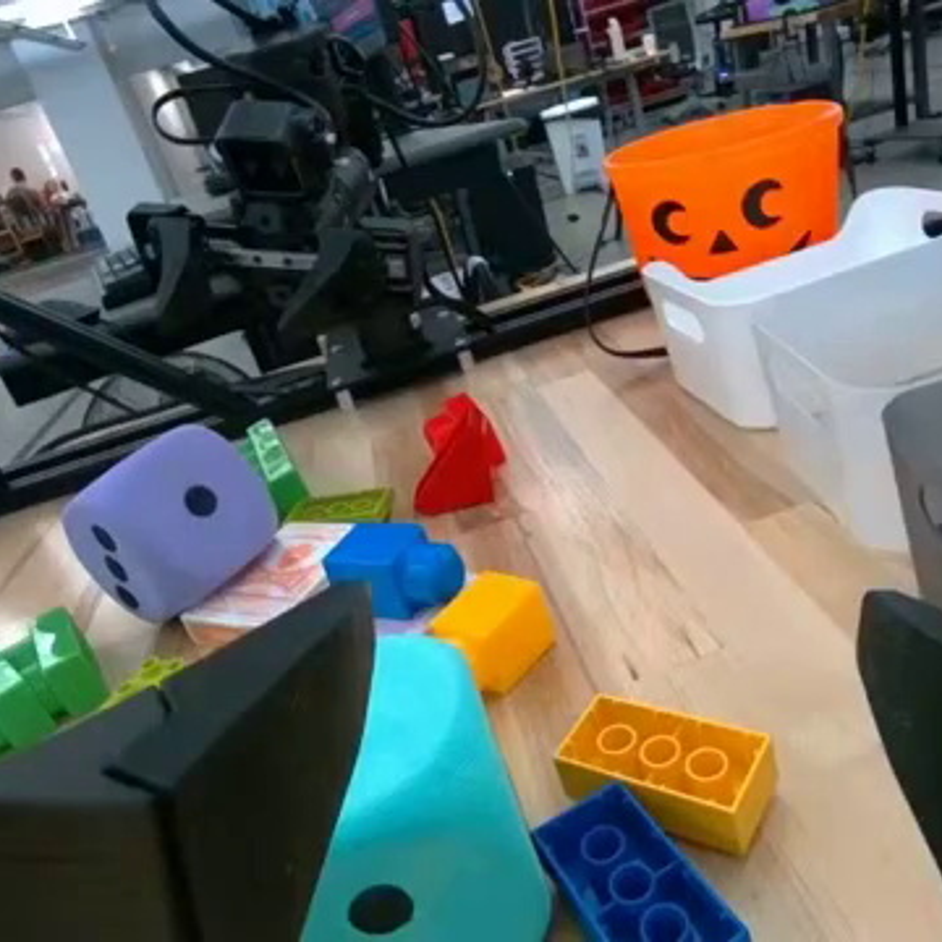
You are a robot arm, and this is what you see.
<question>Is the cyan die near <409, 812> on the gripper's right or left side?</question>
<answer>left</answer>
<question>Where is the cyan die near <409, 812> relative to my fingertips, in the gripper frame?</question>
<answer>0.041 m to the left / 0.085 m down / 0.060 m forward</answer>
